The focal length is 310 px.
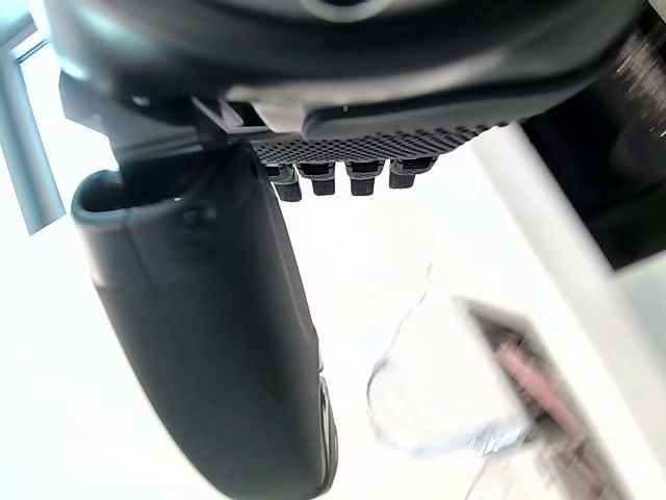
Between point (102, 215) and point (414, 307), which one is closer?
point (102, 215)

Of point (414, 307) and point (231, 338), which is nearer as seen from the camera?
point (231, 338)

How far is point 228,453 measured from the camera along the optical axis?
67 mm

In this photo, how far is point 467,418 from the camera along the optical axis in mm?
764

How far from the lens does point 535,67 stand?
46 mm

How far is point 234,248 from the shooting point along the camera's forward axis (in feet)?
0.174

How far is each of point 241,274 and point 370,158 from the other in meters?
0.055

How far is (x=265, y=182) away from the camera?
6.5cm

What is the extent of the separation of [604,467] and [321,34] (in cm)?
43.0

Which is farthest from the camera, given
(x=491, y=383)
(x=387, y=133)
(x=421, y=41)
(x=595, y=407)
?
(x=491, y=383)

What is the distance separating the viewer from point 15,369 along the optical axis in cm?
97.7

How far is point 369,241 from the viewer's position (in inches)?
32.92

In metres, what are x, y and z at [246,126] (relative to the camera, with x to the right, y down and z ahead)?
(-0.018, -0.024, 0.061)

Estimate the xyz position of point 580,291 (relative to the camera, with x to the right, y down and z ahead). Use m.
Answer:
(0.173, 0.027, 0.226)

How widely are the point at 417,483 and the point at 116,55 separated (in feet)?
3.212

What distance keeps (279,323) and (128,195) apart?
0.114 ft

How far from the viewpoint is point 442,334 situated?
786mm

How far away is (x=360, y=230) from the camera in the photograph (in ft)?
2.765

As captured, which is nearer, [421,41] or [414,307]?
[421,41]

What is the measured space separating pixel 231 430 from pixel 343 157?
7.4 cm

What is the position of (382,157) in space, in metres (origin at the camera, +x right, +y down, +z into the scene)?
(0.012, -0.028, 0.091)

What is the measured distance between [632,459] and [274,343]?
33.9 cm

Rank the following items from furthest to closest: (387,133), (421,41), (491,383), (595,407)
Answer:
(491,383)
(595,407)
(387,133)
(421,41)
